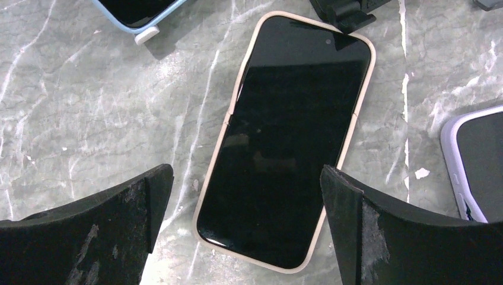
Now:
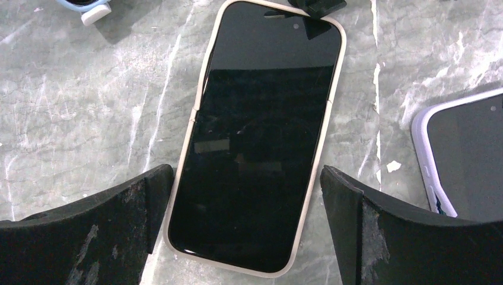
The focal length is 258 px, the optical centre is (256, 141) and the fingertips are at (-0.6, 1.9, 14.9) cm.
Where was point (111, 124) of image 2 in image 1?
[157, 132]
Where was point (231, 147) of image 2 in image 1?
[262, 151]
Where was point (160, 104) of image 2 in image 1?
[200, 114]
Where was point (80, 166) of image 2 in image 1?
[131, 169]
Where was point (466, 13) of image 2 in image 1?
[499, 23]
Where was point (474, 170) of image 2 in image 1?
out of view
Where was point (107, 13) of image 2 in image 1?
[155, 33]
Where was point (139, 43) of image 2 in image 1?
[182, 58]
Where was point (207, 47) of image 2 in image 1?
[243, 60]
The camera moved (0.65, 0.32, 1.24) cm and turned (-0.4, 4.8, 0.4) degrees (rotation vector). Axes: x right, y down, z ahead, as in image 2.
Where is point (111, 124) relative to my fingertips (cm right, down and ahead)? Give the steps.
Match in image 1: (157, 132)
Lens distortion: small
Corrected for the turn = (157, 132) rotated by (0.4, -4.8, -0.4) degrees = (131, 131)
Parallax in x = 131 - 111 = 20 px
Pixels from centre = 131 - 256 = -125 px
Depth = (focal length · move right - pixels from centre · move ahead) / parallax = (258 · 0.65 - (-125) · 1.24) / 20 = (167.7 - (-155)) / 20 = 322.7 / 20 = 16.1 cm
Right of the camera = (x - centre x) · depth / focal length = (111 - 256) · 16.1 / 258 = -9.0 cm
Down from the camera = (y - centre y) · depth / focal length = (124 - 141) · 16.1 / 258 = -1.1 cm
From the fingertips = (right, down, depth) - fingertips = (-9.0, -1.1, 16.1) - (-0.6, 1.9, 14.9) = (-8.4, -3.0, 1.2) cm
Between the fingers? no
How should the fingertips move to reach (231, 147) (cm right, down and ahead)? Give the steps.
Match in image 1: (262, 151)
Lens distortion: small
Corrected for the turn = (262, 151) rotated by (0.4, -4.8, -0.4) degrees = (240, 149)
Parallax in x = 240 - 231 = 9 px, too small to triangulate
Depth by eye ≈ 15.1 cm
Right of the camera = (x - centre x) · depth / focal length = (231 - 256) · 15.1 / 258 = -1.5 cm
Down from the camera = (y - centre y) · depth / focal length = (147 - 141) · 15.1 / 258 = 0.4 cm
From the fingertips = (right, down, depth) - fingertips = (-1.5, 0.4, 15.1) - (-0.6, 1.9, 14.9) = (-0.9, -1.5, 0.2) cm
Between the fingers? maybe
